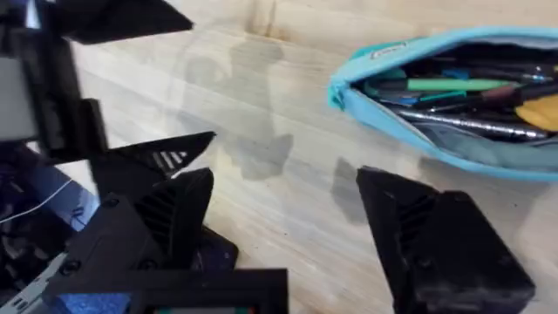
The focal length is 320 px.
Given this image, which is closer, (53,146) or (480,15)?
(53,146)

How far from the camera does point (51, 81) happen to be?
9.18 inches

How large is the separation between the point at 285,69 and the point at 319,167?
0.436 feet

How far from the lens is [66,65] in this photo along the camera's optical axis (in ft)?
0.806

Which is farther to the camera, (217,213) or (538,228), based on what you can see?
(217,213)

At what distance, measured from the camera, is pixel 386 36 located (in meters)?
0.347

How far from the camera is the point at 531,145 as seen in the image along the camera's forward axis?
246 mm

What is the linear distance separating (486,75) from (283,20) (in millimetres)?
244

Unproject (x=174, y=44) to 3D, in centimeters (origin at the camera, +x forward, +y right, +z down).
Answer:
(50.8, -17.2, -17.3)

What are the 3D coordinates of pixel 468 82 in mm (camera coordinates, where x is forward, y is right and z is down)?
(278, 162, -61)

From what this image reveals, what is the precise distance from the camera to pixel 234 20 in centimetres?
44.9

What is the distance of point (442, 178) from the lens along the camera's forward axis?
323 mm

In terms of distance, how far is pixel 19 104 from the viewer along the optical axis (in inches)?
8.72

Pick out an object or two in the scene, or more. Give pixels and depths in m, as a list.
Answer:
- bag (436, 97): 0.289 m

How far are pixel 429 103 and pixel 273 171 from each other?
0.687 ft

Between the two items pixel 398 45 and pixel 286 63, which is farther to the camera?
pixel 286 63

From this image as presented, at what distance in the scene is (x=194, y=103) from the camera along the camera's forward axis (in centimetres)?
49.0

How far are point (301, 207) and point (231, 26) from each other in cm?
27.0
